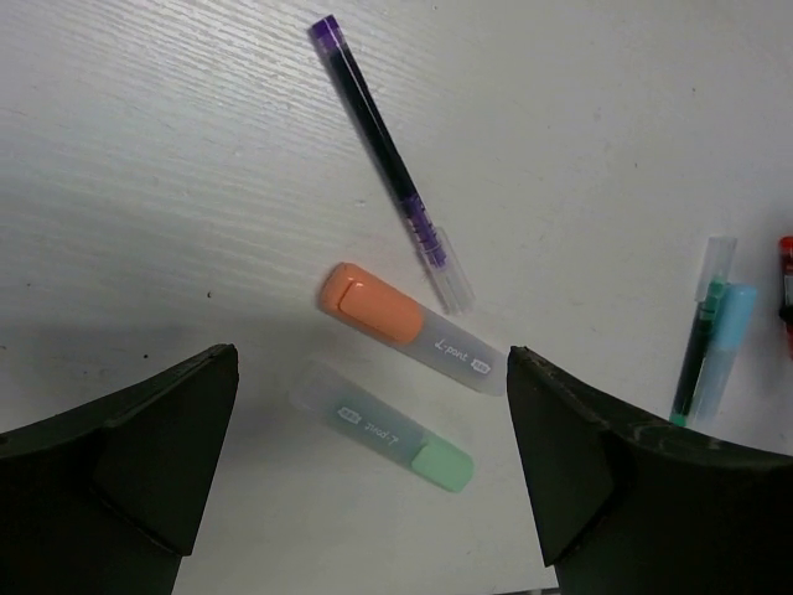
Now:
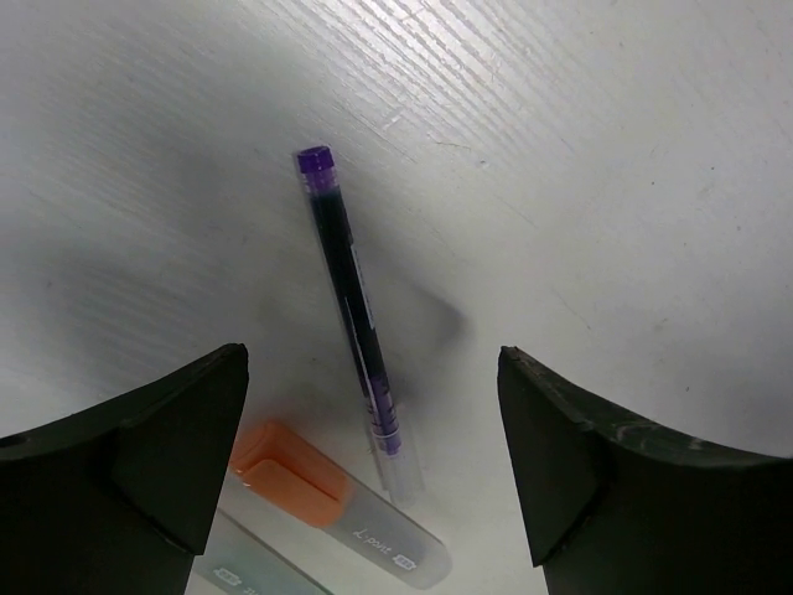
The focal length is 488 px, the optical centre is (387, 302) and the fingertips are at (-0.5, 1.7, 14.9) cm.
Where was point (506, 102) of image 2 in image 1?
out of view
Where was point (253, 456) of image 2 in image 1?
[342, 290]
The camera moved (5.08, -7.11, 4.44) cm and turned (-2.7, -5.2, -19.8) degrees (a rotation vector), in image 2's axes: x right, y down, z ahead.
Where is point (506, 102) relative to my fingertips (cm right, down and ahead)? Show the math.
Match in image 1: out of view, so can't triangulate
Estimated depth ~ 14.1 cm
Right of the camera = (x - centre x) * depth / focal length = (506 - 387) * 14.1 / 488 = 3.4 cm
Down from the camera = (y - centre y) * depth / focal length = (102 - 302) * 14.1 / 488 = -5.8 cm
From the fingertips = (right, down, depth) - fingertips = (3.4, -5.8, 14.1) - (-0.5, 1.7, 14.9) = (3.9, -7.5, -0.8) cm
Is that point where the fingertips would close? no
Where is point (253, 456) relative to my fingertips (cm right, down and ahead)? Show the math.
Match in image 1: (342, 290)
Lens distortion: small
Without the rotation = (342, 290) rotated by (2.7, 5.2, 19.8) degrees = (396, 261)
Shift in y = 261 - 456 = -195 px
Pixels from centre = 261 - 302 = -41 px
Depth = (focal length * move down - pixels from centre * move ahead) / shift = (488 * (-7.11) - (-41) * 4.44) / (-195) = (-3469.68 - (-182.04)) / (-195) = -3287.64 / (-195) = 16.9 cm
Right of the camera = (x - centre x) * depth / focal length = (253 - 387) * 16.9 / 488 = -4.6 cm
Down from the camera = (y - centre y) * depth / focal length = (456 - 302) * 16.9 / 488 = 5.3 cm
From the fingertips = (right, down, depth) - fingertips = (-4.6, 5.3, 16.9) - (-0.5, 1.7, 14.9) = (-4.1, 3.6, 2.0) cm
Is that point where the fingertips would close? no
